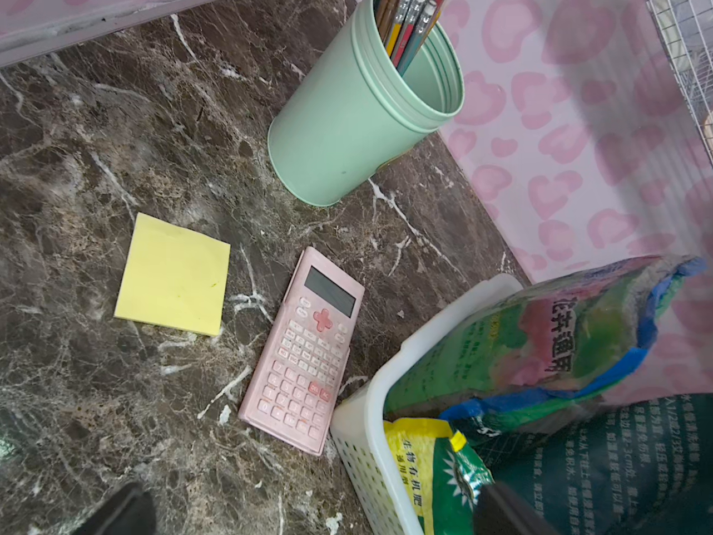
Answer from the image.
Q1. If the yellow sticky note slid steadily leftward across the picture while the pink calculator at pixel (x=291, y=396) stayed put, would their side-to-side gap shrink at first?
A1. no

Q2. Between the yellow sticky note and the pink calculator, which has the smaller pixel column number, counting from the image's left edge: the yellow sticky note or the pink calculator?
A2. the yellow sticky note

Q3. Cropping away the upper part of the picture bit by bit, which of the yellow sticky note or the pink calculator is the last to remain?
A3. the pink calculator

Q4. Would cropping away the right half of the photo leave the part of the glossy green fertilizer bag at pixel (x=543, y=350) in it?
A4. no

